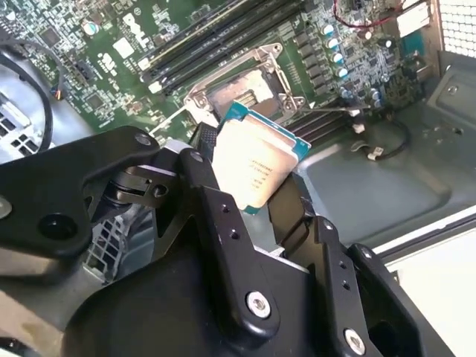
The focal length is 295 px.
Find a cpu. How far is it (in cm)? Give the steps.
Position in the image: (257, 160)
Endpoints: (215, 140), (282, 181)
Apparent span = √((282 − 215)² + (181 − 140)²) = 79 px
Physical span ≈ 4.0 cm
Depth = focal length × physical span / apparent span = 295 × 4.0 / 79 = 14.9 cm
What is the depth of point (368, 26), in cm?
25.5
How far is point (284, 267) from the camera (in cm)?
9.0
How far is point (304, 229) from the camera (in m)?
0.122
